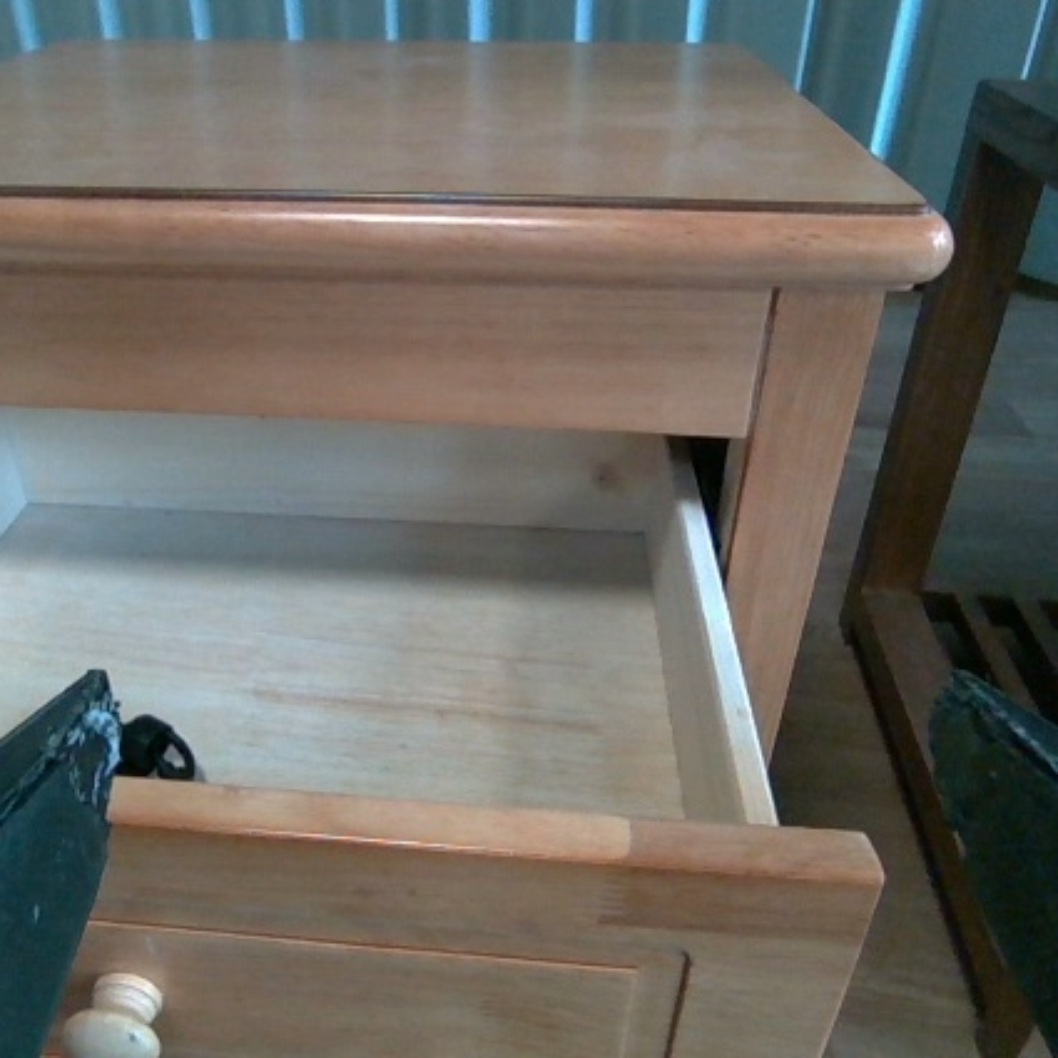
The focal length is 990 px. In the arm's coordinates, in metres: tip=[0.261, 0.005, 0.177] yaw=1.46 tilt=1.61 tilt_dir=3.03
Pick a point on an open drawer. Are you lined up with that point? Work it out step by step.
Open drawer: at (377, 660)
Spot straight below the gripper: below the image
Gap right in the image ≈ -0.036 m
Gap up in the image ≈ 0.267 m
Image right, in the arm's axes = (cos(yaw), sin(yaw)) = (cos(1.46), sin(1.46)) = (0.111, 0.994)
Image up, in the arm's axes = (-sin(yaw), cos(yaw)) = (-0.994, 0.111)
Move = gap right · image right + gap up · image up = -0.036 · (0.111, 0.994) + 0.267 · (-0.994, 0.111) = (-0.269, -0.006) m
Target = tip + move = (0.261, 0.005) + (-0.269, -0.006) = (-0.008, -0.001) m
Length of the move = √((-0.269)² + (-0.006)²) = 0.269 m
Lined up (within 0.02 m)? 0.269 ≥ 0.02, so no
